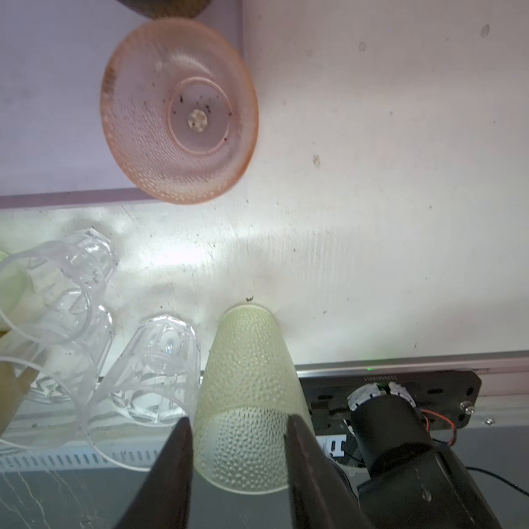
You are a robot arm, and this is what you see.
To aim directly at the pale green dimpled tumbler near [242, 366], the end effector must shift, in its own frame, down.
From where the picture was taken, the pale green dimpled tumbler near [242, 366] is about 19.7 cm away.
